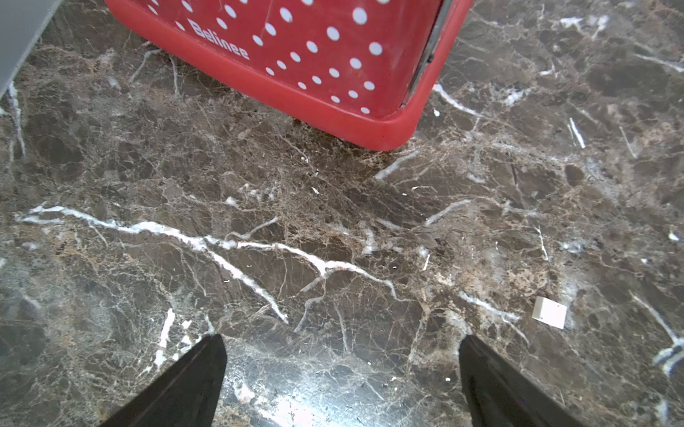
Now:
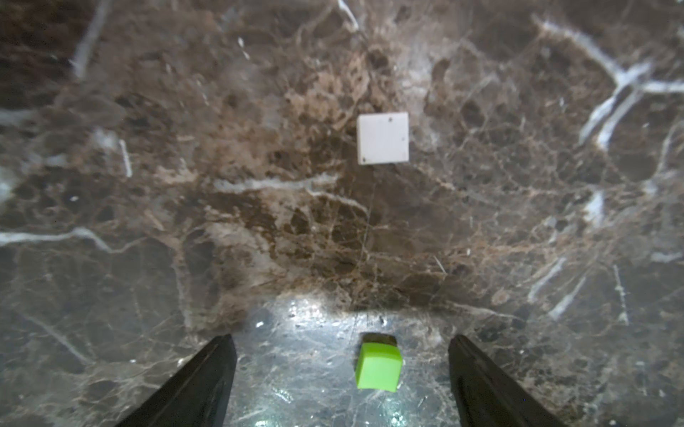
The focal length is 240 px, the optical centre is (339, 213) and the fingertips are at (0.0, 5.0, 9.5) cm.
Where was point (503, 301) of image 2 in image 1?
out of view
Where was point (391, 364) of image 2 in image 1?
out of view
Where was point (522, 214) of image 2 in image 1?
[616, 391]
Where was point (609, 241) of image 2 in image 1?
out of view
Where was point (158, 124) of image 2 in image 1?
[448, 256]
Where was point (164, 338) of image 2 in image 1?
[393, 359]
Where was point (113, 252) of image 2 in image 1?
[396, 299]
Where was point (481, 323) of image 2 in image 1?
out of view
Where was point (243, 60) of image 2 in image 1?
[494, 249]
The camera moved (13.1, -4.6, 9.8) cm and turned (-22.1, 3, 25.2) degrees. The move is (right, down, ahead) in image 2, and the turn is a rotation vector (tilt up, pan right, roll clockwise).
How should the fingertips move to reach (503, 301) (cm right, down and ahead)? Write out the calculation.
Match in image 1: out of view, so can't triangulate
Estimated depth ≈ 11.1 cm
Right of the camera ≈ 7.7 cm
Down from the camera ≈ 3.9 cm
Offset = (right, down, depth) - fingertips = (7.7, 3.9, 11.1) - (0.0, 5.0, 9.5) = (7.7, -1.1, 1.6) cm
Between the fingers? no
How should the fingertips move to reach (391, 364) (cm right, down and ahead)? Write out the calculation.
Match in image 1: out of view, so can't triangulate
Estimated depth ≈ 10.6 cm
Right of the camera ≈ 2.3 cm
Down from the camera ≈ 6.3 cm
Offset = (right, down, depth) - fingertips = (2.3, 6.3, 10.6) - (0.0, 5.0, 9.5) = (2.3, 1.3, 1.1) cm
Between the fingers? maybe
